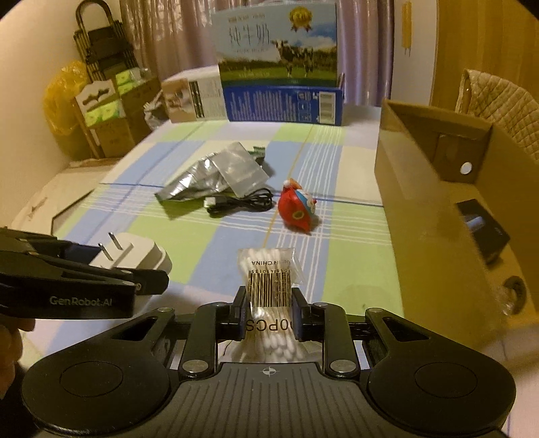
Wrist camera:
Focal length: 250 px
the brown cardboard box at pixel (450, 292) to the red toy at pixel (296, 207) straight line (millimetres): 195
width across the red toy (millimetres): 45
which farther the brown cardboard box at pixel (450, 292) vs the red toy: red toy
